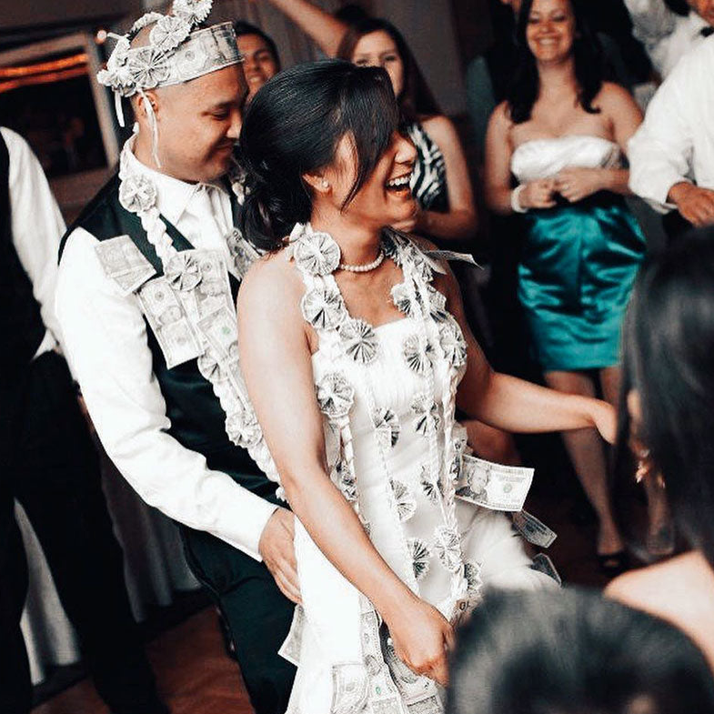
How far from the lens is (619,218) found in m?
3.88

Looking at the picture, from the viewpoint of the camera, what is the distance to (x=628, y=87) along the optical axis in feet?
15.2

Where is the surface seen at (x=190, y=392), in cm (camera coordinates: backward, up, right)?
(-229, -7, -31)

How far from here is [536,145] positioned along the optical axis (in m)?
3.87

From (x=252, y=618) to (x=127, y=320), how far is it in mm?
613

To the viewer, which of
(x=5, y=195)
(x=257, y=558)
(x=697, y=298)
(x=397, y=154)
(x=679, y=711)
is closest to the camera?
(x=679, y=711)

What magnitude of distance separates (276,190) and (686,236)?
93 centimetres

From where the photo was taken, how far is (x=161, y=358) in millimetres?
2305

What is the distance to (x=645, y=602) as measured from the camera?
1271mm

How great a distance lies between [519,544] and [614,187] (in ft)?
6.20

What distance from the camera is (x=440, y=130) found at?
367cm

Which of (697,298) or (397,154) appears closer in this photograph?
(697,298)

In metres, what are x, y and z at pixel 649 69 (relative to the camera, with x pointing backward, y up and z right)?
(-5.34, 1.26, 1.28)

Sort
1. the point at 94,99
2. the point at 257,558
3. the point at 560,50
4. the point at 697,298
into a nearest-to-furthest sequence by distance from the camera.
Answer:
the point at 697,298, the point at 257,558, the point at 560,50, the point at 94,99

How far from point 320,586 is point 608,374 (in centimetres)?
210

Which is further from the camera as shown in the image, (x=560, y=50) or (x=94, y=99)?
(x=94, y=99)

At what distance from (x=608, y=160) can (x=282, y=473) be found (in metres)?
2.29

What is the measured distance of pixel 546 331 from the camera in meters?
3.96

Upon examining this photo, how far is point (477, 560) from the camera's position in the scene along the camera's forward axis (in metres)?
2.08

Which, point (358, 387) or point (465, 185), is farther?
point (465, 185)

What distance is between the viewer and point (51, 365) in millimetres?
3356

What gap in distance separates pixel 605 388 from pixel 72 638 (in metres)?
1.93

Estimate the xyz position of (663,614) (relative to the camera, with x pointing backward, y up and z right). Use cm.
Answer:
(-125, -26, 31)
